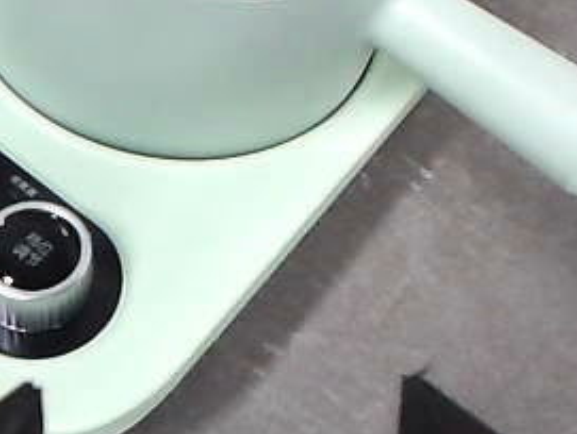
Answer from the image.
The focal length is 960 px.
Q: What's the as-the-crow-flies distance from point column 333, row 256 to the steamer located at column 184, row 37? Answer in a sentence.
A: It comes to 13.9 centimeters.
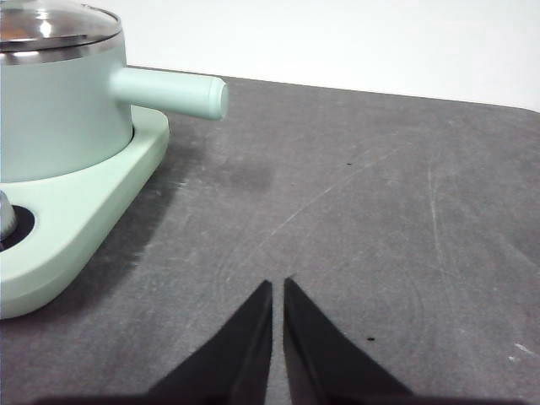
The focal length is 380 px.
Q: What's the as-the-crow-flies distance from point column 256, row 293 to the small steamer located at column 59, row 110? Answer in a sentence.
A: It comes to 21.9 centimeters.
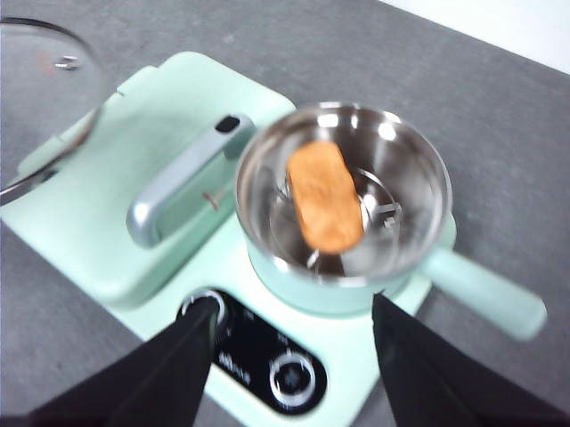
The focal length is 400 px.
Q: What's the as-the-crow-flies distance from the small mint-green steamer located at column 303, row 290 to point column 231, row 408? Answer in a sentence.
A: It comes to 10.4 centimeters.
